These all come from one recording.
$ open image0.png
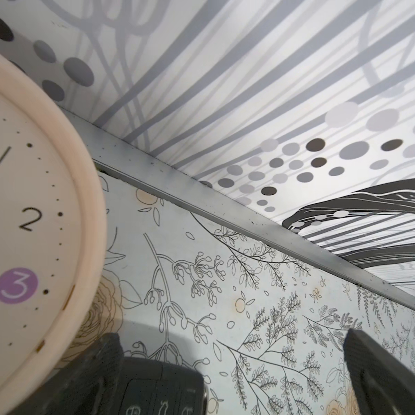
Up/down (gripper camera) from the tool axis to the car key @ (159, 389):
down
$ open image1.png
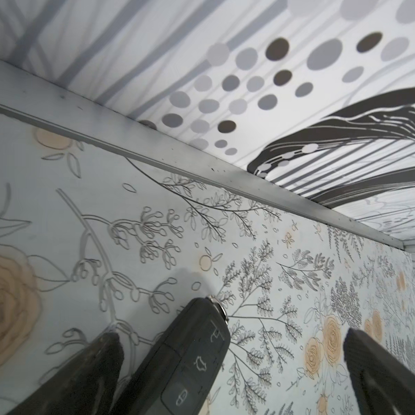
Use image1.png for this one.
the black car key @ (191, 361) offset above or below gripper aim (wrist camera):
1.9 cm down
